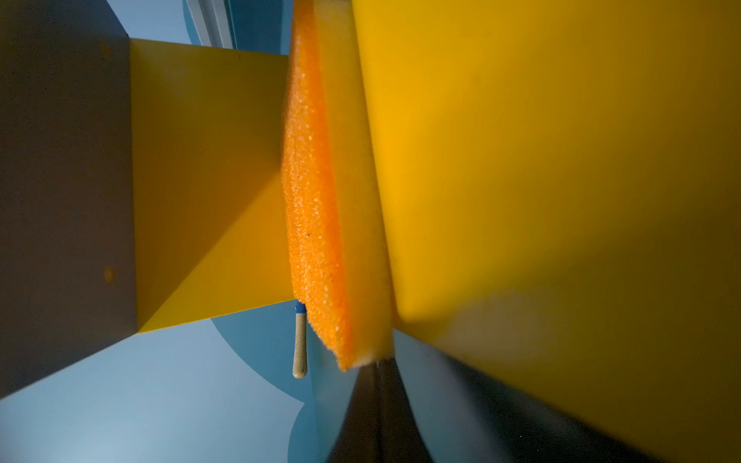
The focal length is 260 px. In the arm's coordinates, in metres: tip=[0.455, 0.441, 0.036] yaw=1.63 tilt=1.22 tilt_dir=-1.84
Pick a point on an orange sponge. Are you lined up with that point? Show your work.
Orange sponge: at (340, 274)
Where the gripper would land, going straight down: (414, 347)
Gap right in the image: about 0.005 m (measured parallel to the ground, though from here the point appears left of the landing spot)
Gap up in the image: about 0.035 m
Image right, in the arm's axes = (cos(yaw), sin(yaw)) = (cos(1.63), sin(1.63)) = (-0.059, 0.998)
Image up, in the arm's axes = (-sin(yaw), cos(yaw)) = (-0.998, -0.059)
Move = gap right * image right + gap up * image up = 0.005 * (-0.059, 0.998) + 0.035 * (-0.998, -0.059) = (-0.035, 0.003) m
New position = tip + move = (0.455, 0.441) + (-0.035, 0.003) = (0.420, 0.444) m
Distance to move = sqrt((-0.035)^2 + 0.003^2) = 0.035 m
Lined up (within 0.02 m)? 0.035 >= 0.02, so no
